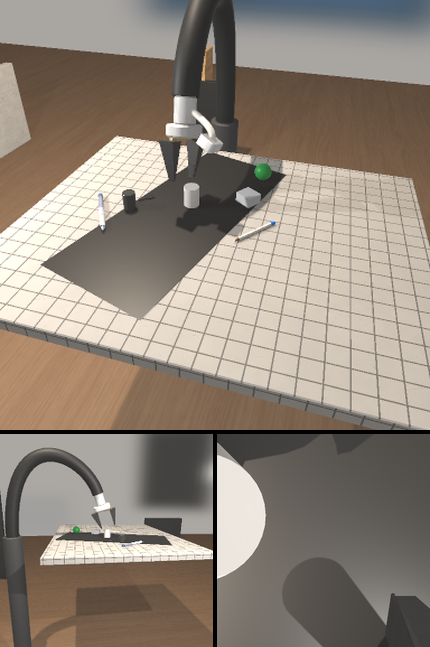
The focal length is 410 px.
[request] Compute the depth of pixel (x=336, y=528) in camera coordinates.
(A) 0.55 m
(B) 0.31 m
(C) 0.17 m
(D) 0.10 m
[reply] (C)
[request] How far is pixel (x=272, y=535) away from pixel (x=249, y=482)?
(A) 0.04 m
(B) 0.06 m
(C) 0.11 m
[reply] (B)
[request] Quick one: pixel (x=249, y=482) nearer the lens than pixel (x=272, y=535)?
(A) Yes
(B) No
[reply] (A)
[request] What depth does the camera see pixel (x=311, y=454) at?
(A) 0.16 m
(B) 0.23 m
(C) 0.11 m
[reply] (A)
